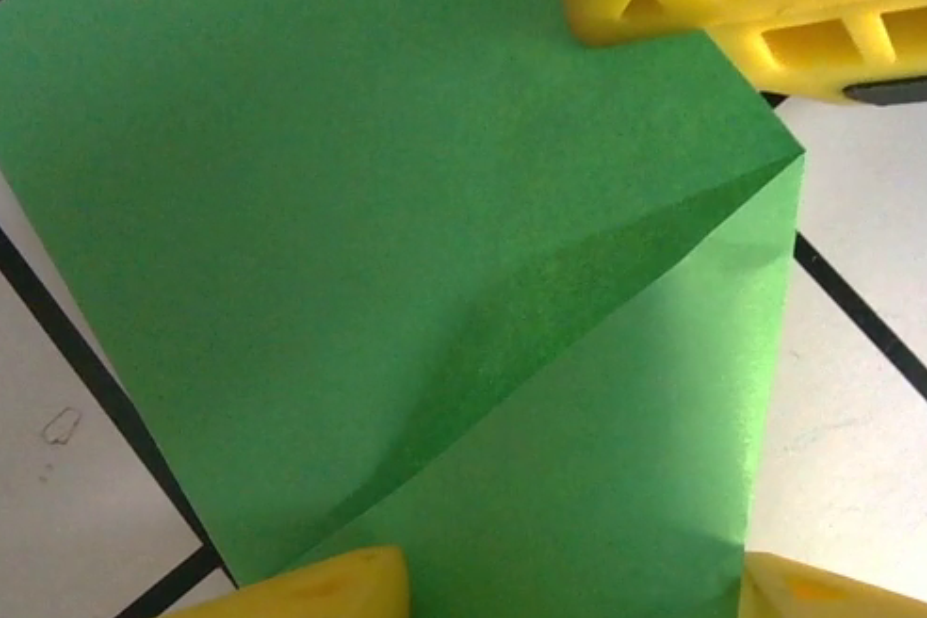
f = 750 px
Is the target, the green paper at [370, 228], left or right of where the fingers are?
left
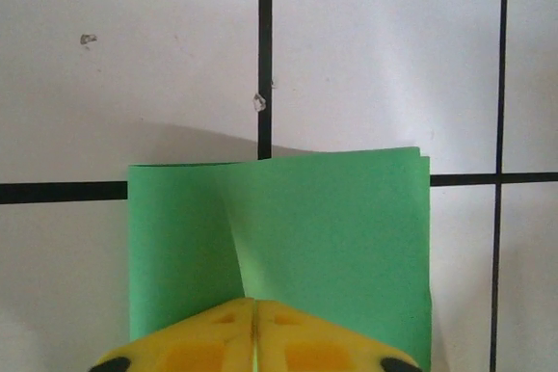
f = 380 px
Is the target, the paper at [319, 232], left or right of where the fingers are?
right
